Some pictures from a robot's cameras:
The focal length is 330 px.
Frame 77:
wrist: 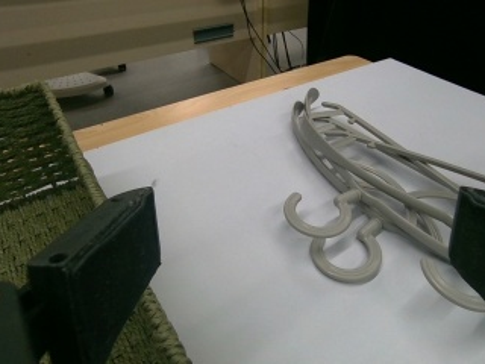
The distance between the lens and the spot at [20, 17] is 1142 mm.
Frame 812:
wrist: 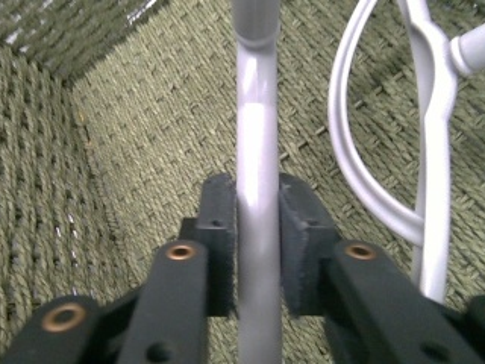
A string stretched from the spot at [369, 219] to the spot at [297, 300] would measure 109 mm.
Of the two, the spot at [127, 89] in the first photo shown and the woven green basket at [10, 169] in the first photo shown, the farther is the spot at [127, 89] in the first photo shown.
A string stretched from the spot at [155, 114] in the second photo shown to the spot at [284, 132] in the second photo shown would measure 99 mm.
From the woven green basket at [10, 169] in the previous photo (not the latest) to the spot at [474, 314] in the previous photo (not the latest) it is 438 mm.
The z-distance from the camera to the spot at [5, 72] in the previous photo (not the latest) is 1200 mm.
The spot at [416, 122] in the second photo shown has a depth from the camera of 180 mm.
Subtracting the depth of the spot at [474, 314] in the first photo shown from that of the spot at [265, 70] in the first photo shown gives 1538 mm.
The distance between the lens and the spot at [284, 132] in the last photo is 203 mm.
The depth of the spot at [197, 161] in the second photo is 217 mm.
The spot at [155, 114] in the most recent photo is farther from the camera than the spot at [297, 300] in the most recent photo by 160 mm.
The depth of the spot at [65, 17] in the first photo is 1202 mm.
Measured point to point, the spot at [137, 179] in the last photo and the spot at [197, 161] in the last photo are 48 mm apart.
